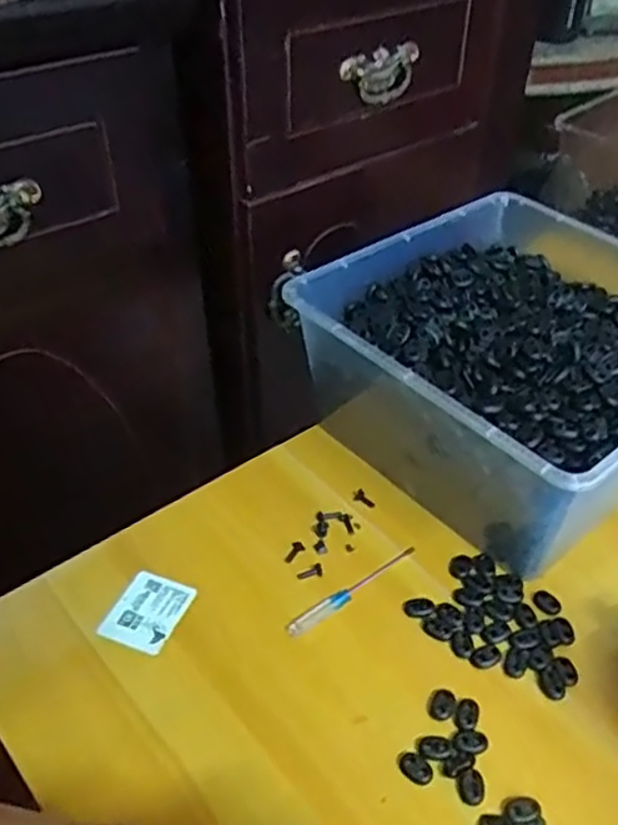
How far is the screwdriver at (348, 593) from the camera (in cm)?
56.8
